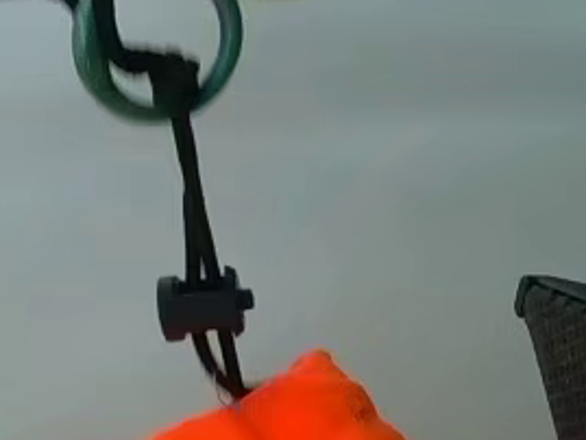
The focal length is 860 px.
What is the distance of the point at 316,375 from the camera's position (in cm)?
20.8

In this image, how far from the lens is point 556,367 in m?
0.101

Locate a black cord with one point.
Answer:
(197,212)

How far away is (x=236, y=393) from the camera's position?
20.4 cm

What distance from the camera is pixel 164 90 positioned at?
0.132 metres

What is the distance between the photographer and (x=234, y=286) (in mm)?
149
